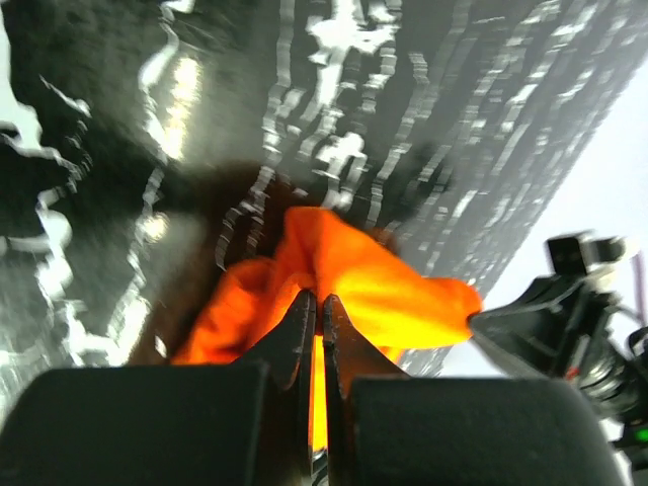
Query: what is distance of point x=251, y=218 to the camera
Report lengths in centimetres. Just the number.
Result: 16.1
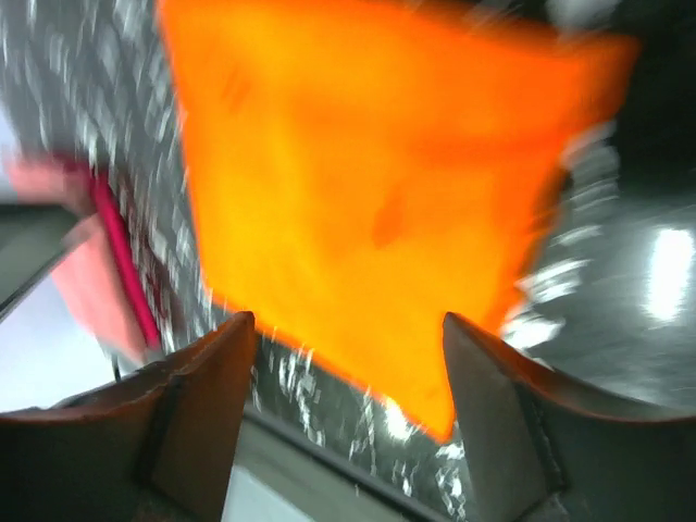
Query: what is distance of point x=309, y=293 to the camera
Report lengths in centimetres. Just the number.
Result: 27.8
